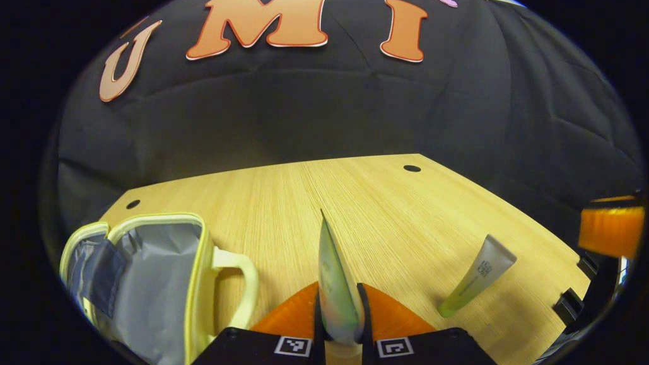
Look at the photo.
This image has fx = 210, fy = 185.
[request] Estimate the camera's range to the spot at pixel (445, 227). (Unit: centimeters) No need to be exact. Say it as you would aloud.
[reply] Thirty-one centimetres.
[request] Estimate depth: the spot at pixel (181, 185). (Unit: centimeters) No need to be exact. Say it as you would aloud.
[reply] Fifty-three centimetres.
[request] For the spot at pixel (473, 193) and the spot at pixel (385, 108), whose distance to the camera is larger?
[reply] The spot at pixel (385, 108).
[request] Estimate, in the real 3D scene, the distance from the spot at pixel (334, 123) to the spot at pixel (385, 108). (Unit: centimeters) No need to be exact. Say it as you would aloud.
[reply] Eighteen centimetres.
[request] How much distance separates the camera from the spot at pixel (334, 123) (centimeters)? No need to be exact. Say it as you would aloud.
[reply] Fifty-nine centimetres.
